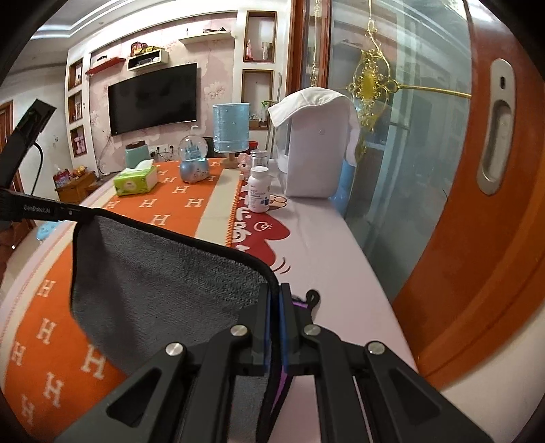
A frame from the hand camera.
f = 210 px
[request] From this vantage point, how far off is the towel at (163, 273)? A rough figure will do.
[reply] 15 cm
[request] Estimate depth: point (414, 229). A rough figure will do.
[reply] 32 cm
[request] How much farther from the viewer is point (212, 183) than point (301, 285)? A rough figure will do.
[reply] 31 cm
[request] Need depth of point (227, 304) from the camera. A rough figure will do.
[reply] 13 cm
